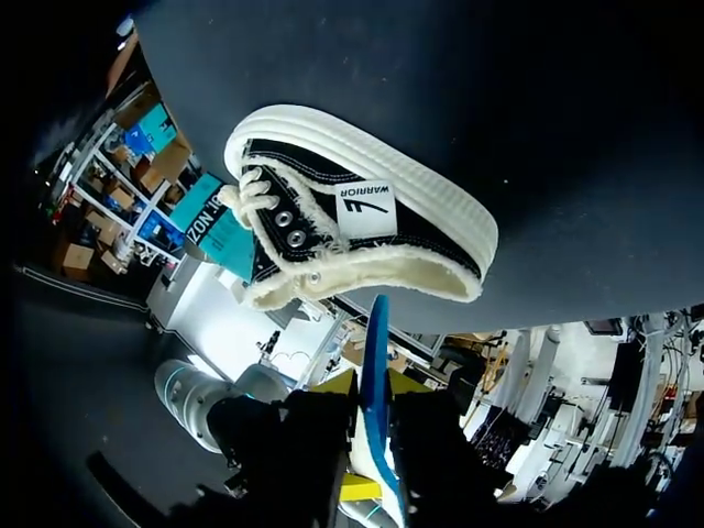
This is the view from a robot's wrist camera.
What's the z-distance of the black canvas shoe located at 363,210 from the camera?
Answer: roughly 130 millimeters
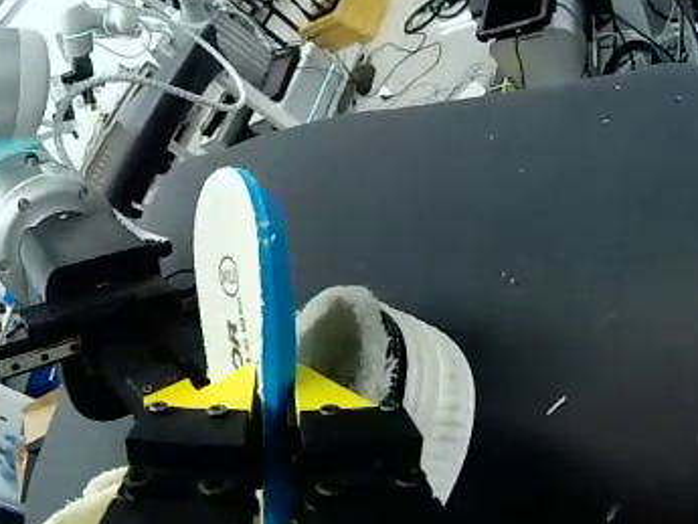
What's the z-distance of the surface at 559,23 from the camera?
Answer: roughly 733 millimeters
